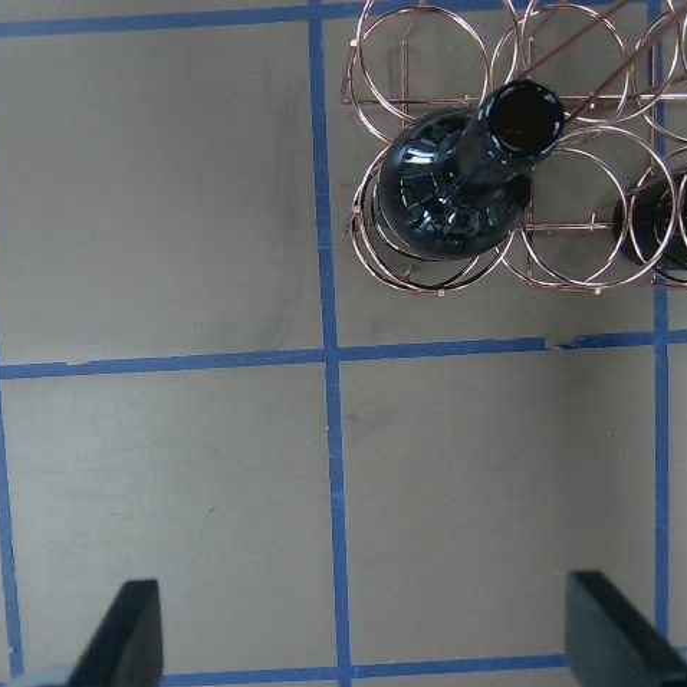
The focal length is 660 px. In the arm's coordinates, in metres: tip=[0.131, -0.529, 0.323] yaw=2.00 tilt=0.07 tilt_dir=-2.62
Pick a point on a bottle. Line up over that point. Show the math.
Bottle: at (454, 183)
Going straight down, the gripper lands at: (331, 416)
Error right in the picture: about 0.049 m
Error up in the picture: about 0.123 m
Picture right, in the arm's axes = (cos(yaw), sin(yaw)) = (cos(2.00), sin(2.00)) = (-0.416, 0.909)
Picture up, in the arm's axes = (-sin(yaw), cos(yaw)) = (-0.909, -0.416)
Move = error right * picture right + error up * picture up = 0.049 * (-0.416, 0.909) + 0.123 * (-0.909, -0.416) = (-0.132, -0.007) m
Goal = tip + move = (0.131, -0.529) + (-0.132, -0.007) = (-0.001, -0.536) m
Distance to move = sqrt((-0.132)^2 + (-0.007)^2) = 0.132 m
Lined up before moving (within 0.02 m)? 0.132 >= 0.02, so no
